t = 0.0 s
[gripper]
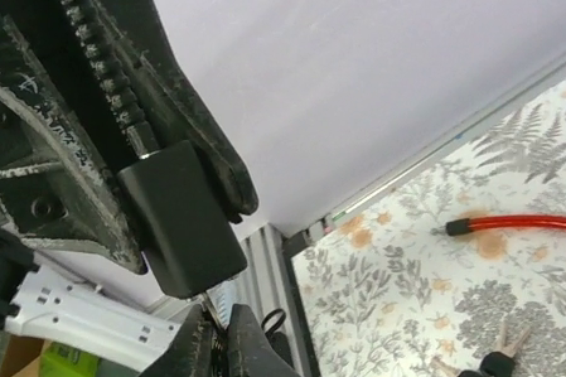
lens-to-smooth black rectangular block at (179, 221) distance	4.6 in
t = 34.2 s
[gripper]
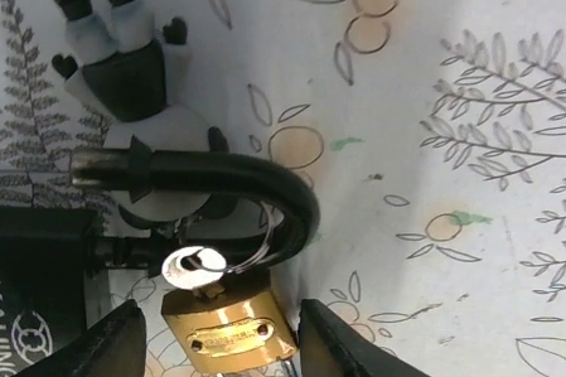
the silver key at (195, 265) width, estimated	0.6 in
